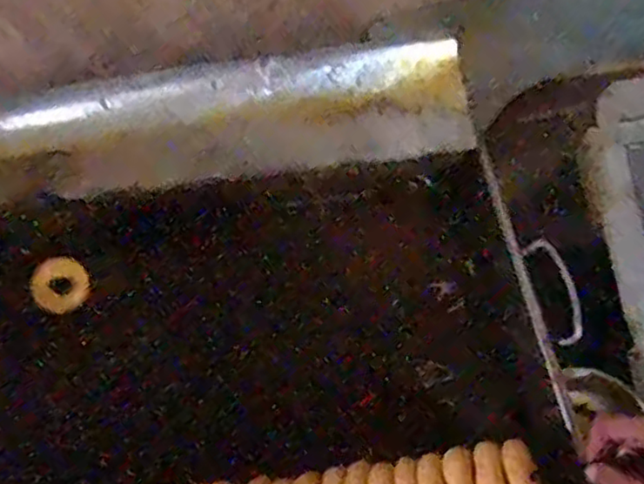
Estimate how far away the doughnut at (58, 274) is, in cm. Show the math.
Endpoints: (29, 285), (90, 285)
Physical size ≈ 8.0 cm
Size in the image = 90 - 29 = 61 px
Focal length ≈ 670 px
Distance = focal length × physical size / size in the image = 670 × 8.0 / 61 = 87.9 cm
